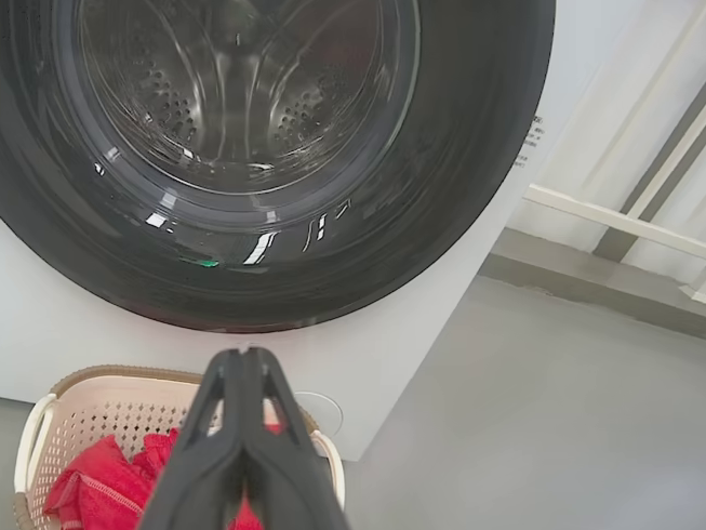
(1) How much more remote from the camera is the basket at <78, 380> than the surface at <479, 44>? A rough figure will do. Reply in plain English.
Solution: From the viewpoint, the basket at <78, 380> is farther than the surface at <479, 44> by approximately 3 inches.
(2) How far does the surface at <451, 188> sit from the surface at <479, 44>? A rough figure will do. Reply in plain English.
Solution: Measured point to point, the surface at <479, 44> and the surface at <451, 188> are 5 inches apart.
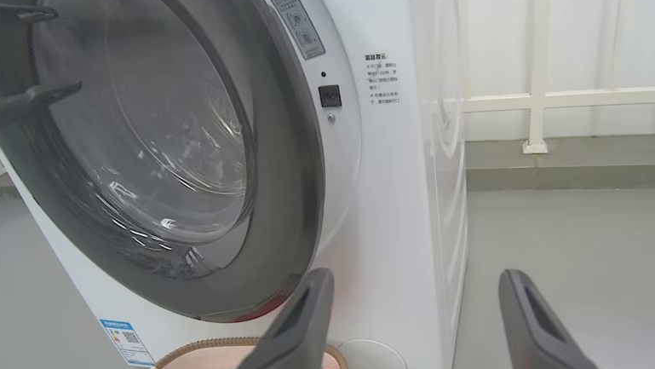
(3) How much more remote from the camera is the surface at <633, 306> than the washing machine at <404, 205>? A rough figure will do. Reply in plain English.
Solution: From the viewpoint, the surface at <633, 306> is farther than the washing machine at <404, 205> by approximately 8 inches.
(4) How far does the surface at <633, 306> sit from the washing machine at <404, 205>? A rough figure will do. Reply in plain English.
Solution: Measured point to point, the washing machine at <404, 205> and the surface at <633, 306> are 22 inches apart.
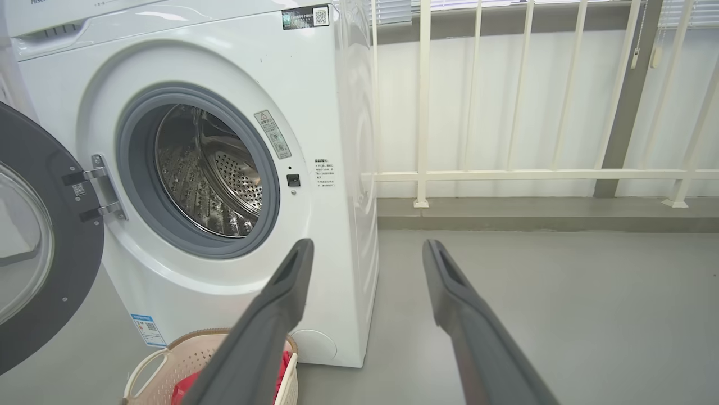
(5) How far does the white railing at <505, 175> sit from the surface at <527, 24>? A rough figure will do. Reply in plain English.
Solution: Measured point to point, the surface at <527, 24> and the white railing at <505, 175> are 24 inches apart.
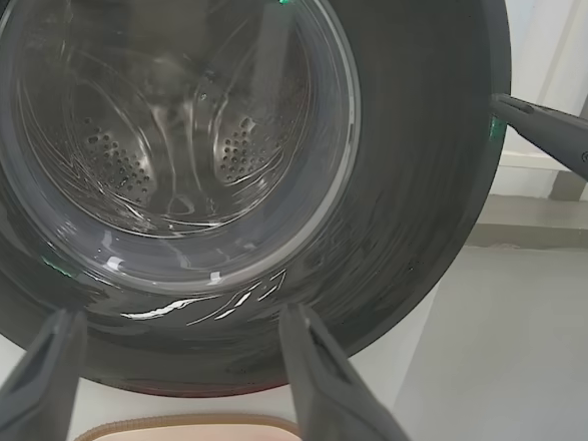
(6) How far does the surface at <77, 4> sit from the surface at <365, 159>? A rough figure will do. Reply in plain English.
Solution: Measured point to point, the surface at <365, 159> and the surface at <77, 4> are 11 inches apart.
